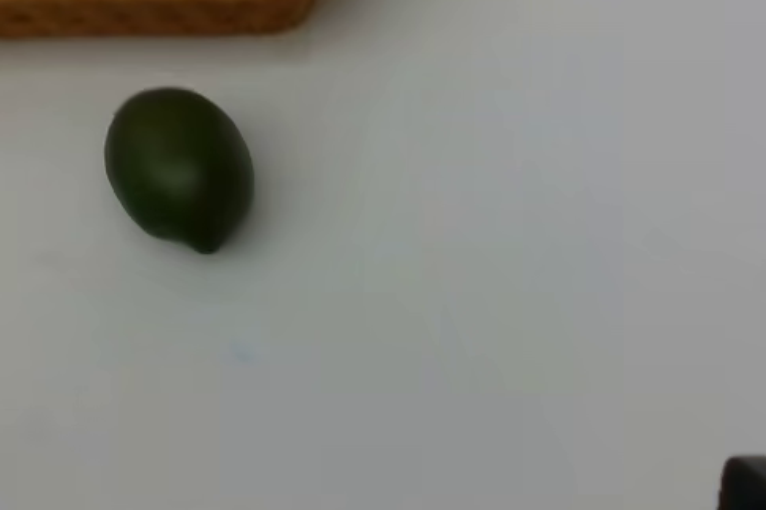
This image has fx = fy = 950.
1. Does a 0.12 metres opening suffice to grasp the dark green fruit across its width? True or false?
True.
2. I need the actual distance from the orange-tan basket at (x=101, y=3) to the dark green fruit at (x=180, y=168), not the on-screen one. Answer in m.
Around 0.114 metres.
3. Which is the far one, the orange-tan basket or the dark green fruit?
The orange-tan basket.
